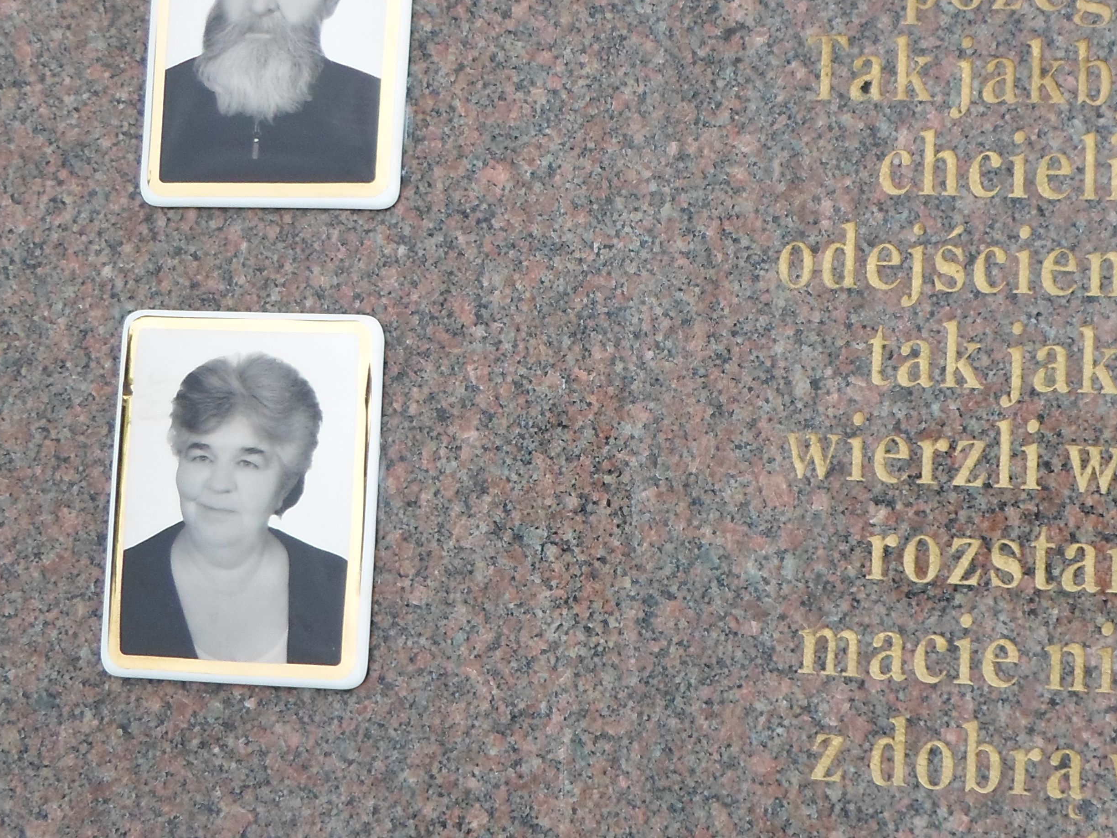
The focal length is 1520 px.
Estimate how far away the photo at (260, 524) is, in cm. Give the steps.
Edges: (241, 313), (241, 685)
Physical size ≈ 12.1 cm
Size in the image = 685 − 313 = 372 px
Distance = focal length × physical size / size in the image = 1520 × 12.1 / 372 = 49.4 cm
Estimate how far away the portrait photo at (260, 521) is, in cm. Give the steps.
Edges: (241, 311), (241, 684)
Physical size ≈ 12.1 cm
Size in the image = 684 − 311 = 373 px
Distance = focal length × physical size / size in the image = 1520 × 12.1 / 373 = 49.3 cm
